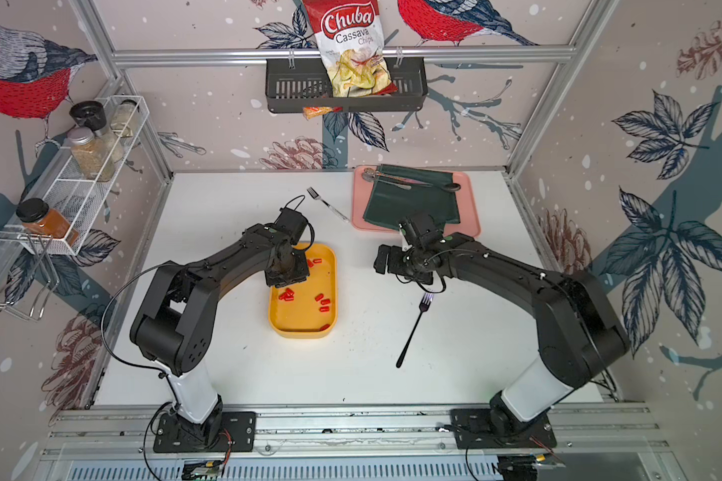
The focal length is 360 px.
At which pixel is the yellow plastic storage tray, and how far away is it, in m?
(307, 309), 0.917 m
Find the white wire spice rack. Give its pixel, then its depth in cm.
(57, 224), 63.8 cm
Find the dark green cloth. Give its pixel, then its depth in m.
(389, 204), 1.149 m
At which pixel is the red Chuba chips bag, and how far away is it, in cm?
(347, 23), 83.0 cm
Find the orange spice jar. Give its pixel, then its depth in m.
(34, 214), 0.595 m
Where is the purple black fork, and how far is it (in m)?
(427, 300), 0.928 m
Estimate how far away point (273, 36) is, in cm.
94.9
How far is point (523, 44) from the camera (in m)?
0.965
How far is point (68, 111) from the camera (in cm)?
73.8
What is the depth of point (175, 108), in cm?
111.6
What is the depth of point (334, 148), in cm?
123.0
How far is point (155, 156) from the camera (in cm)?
119.9
